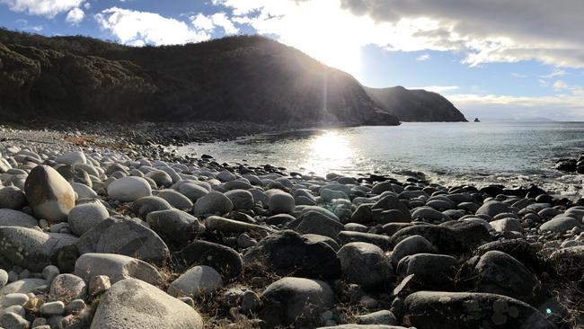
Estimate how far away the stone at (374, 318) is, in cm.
341.4
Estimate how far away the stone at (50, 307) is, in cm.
300.4
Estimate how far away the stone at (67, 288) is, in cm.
328.9
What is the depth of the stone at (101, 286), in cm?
332.0
